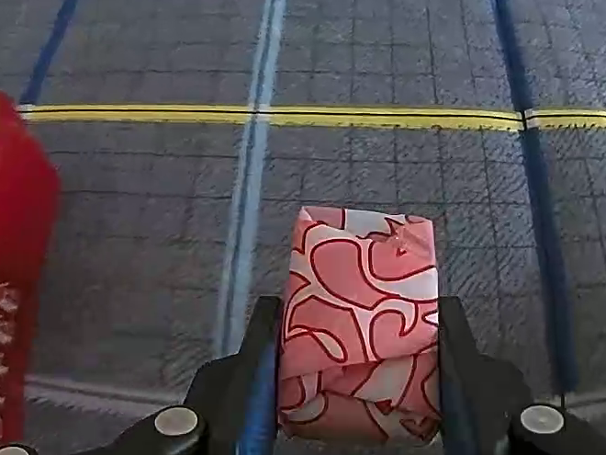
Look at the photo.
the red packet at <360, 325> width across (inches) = 1.2
